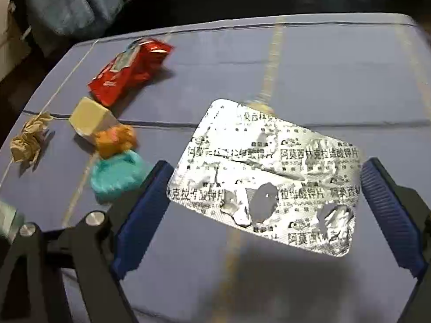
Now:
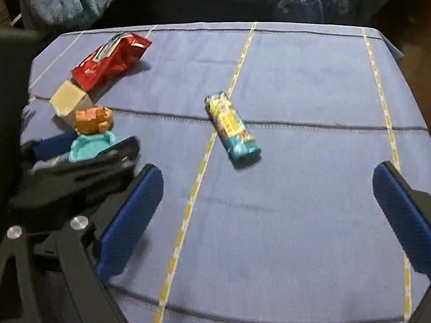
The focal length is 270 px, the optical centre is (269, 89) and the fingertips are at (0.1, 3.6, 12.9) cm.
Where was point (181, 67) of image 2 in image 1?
[208, 71]
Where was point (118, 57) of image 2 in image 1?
[138, 66]
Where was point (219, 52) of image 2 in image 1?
[247, 51]
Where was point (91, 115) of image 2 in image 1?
[112, 137]
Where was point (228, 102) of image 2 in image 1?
[264, 106]
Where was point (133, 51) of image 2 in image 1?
[154, 58]
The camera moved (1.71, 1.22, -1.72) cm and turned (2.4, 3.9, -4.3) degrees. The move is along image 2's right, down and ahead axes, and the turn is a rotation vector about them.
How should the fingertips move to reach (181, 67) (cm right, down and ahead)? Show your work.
Match in image 1: (208, 71)
Lens distortion: small
Without the rotation = (208, 71) rotated by (-2.4, -3.9, 4.3) degrees = (190, 77)
Disparity in y = 77 − 67 = 10 px
Pixels from centre = 77 − 89 = -12 px
Depth = (focal length × move down − pixels from centre × move ahead) / disparity = (270 × 1.22 − (-12) × (-1.72)) / 10 = (329.4 − 20.64) / 10 = 308.76 / 10 = 30.9 cm
Right of the camera ≈ -10.4 cm
Down from the camera ≈ -2.7 cm
Offset = (right, down, depth) − fingertips = (-10.4, -2.7, 30.9) − (0.1, 3.6, 12.9) = (-10.5, -6.3, 18.0) cm
Between the fingers? no
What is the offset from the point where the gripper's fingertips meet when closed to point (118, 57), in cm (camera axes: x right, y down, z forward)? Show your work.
Match in image 1: (138, 66)
Lens distortion: too large to triangulate
Depth ≈ 28.5 cm
Right of the camera ≈ -18.1 cm
Down from the camera ≈ -3.8 cm
Offset = (right, down, depth) − fingertips = (-18.1, -3.8, 28.5) − (0.1, 3.6, 12.9) = (-18.2, -7.4, 15.6) cm
Between the fingers? no
